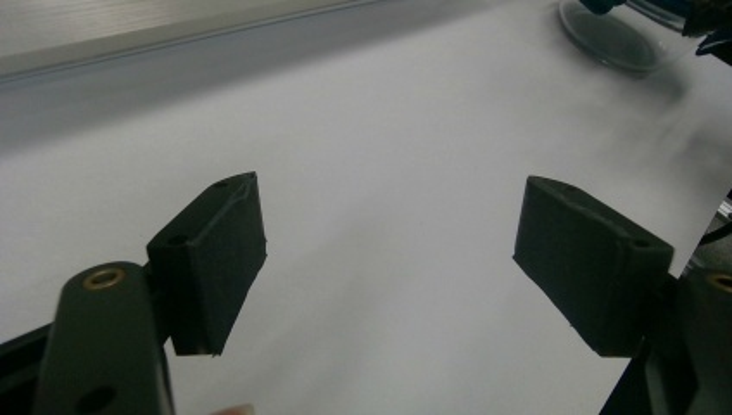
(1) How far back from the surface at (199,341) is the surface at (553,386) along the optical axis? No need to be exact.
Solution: 9 cm
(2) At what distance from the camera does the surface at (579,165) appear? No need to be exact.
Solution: 26 cm
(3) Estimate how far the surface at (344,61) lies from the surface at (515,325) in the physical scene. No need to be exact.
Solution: 20 cm
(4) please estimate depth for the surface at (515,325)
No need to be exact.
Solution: 18 cm
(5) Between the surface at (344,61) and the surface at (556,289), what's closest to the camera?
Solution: the surface at (556,289)
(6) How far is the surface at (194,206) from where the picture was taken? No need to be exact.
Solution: 9 cm
